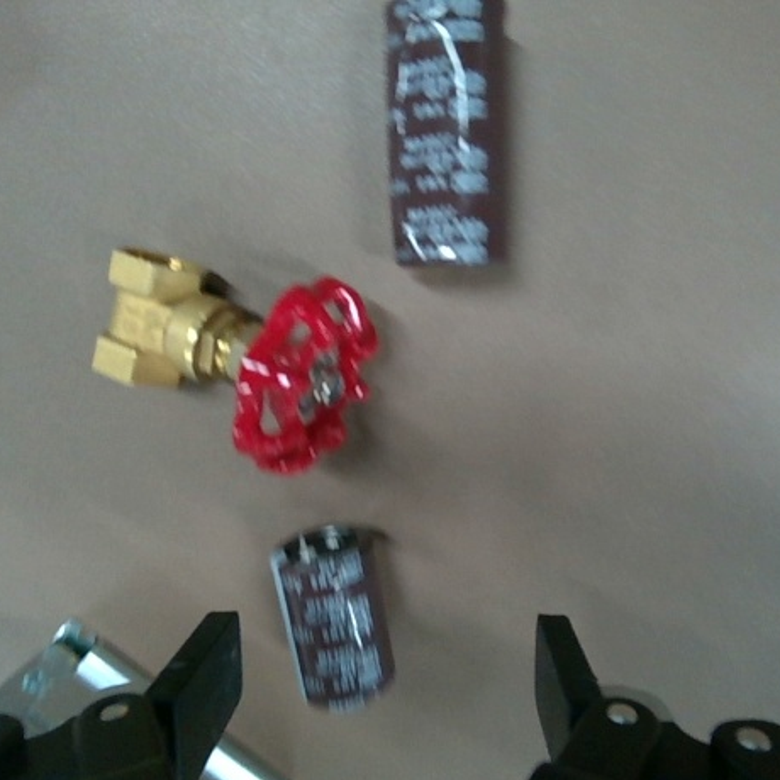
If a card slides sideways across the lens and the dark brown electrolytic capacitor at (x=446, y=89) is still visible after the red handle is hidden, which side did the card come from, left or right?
left
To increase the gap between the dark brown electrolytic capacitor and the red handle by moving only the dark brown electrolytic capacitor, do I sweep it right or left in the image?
right
